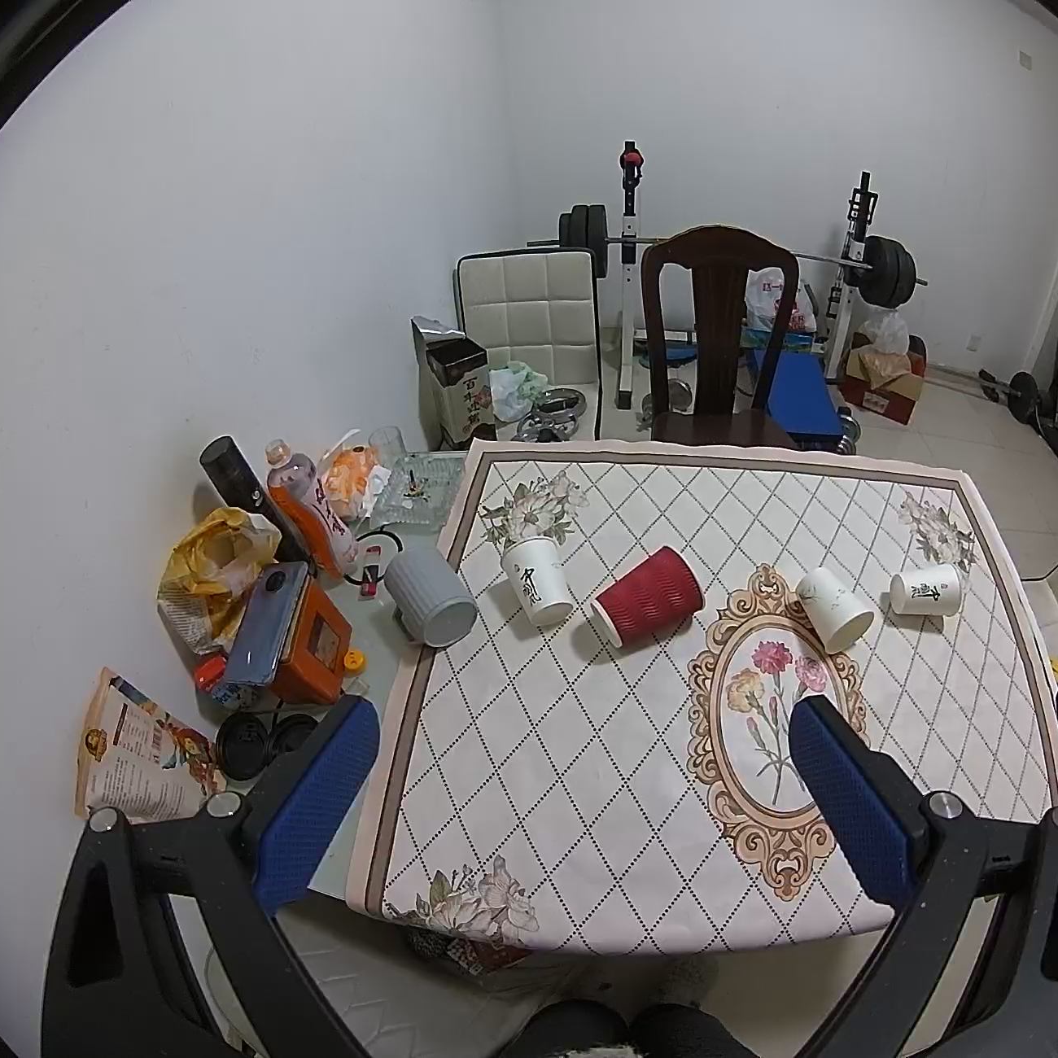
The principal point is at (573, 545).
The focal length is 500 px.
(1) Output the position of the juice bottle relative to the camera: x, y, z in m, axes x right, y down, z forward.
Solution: (-0.346, -0.077, 0.528)
